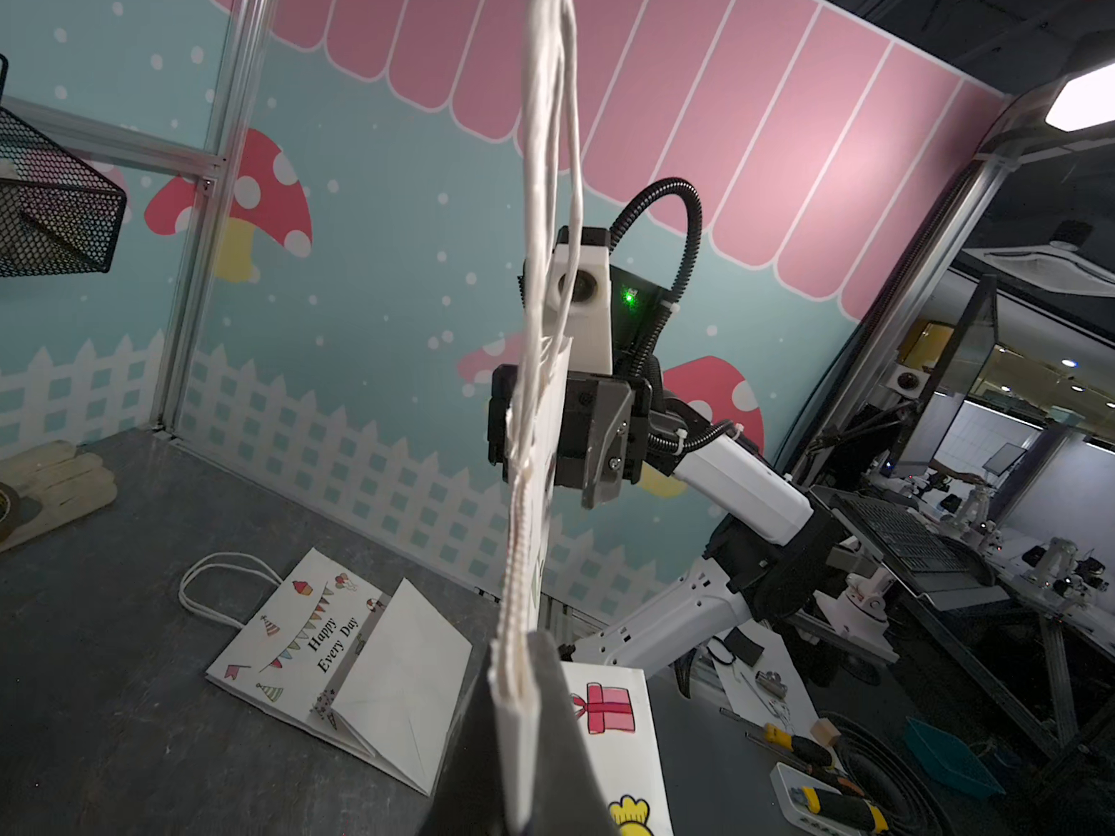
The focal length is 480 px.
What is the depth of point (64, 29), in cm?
51.3
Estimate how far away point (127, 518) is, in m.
0.647
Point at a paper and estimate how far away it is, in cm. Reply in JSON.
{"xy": [398, 695], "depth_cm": 56.3}
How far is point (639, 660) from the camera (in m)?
0.521
